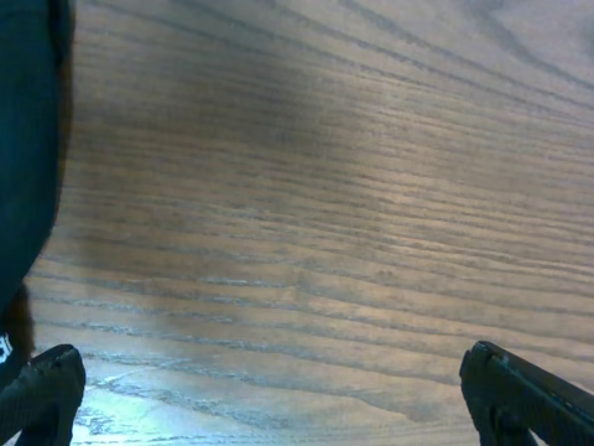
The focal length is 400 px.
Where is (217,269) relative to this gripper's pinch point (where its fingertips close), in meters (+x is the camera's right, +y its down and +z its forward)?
(-0.033, -0.011, 0.100)

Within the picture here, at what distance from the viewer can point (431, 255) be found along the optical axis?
0.23 meters

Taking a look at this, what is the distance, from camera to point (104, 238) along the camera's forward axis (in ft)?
0.59

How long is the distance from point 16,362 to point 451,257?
222 millimetres

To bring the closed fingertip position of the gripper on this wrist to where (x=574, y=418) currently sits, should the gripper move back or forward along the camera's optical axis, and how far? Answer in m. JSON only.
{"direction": "back", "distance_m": 0.031}

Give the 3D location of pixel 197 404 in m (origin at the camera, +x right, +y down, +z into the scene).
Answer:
(-0.047, 0.086, 0.187)

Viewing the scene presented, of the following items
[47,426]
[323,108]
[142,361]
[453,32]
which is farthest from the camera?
[453,32]

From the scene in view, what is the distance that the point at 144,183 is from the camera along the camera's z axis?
0.614ft

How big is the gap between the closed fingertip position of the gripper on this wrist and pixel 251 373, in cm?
11.0

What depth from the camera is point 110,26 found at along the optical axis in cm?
18.8

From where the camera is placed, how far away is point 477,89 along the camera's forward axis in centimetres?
25.4

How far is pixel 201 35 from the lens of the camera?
20.2 centimetres

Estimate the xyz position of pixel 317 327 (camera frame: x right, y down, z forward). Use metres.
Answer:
(0.010, 0.054, 0.209)

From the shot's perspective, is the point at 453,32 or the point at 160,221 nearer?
the point at 160,221

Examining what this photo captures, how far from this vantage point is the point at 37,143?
0.529 ft

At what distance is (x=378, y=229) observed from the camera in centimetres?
22.5

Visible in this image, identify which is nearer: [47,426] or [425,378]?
[47,426]

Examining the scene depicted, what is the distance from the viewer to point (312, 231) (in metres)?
0.21

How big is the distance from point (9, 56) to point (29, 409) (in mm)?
149

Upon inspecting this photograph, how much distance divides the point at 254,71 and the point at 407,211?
114 mm

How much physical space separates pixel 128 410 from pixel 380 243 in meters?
0.15

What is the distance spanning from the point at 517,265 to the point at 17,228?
26.8 cm

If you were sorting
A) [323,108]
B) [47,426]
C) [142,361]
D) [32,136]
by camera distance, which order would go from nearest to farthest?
[47,426], [32,136], [142,361], [323,108]

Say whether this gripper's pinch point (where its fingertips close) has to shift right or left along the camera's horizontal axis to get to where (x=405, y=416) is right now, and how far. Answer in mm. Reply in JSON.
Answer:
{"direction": "right", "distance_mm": 65}

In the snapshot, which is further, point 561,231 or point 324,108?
point 561,231

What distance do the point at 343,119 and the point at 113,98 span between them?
0.390 feet

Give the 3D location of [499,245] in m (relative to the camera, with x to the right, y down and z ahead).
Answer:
(0.122, 0.014, 0.250)
